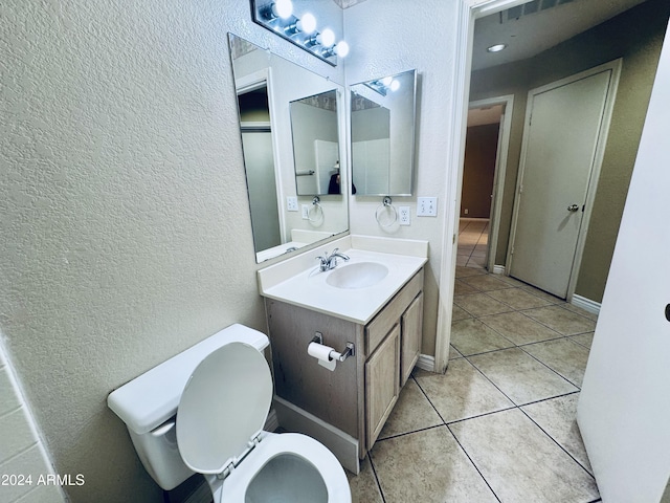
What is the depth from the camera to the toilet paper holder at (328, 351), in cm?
103.7
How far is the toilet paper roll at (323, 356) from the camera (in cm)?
102.6
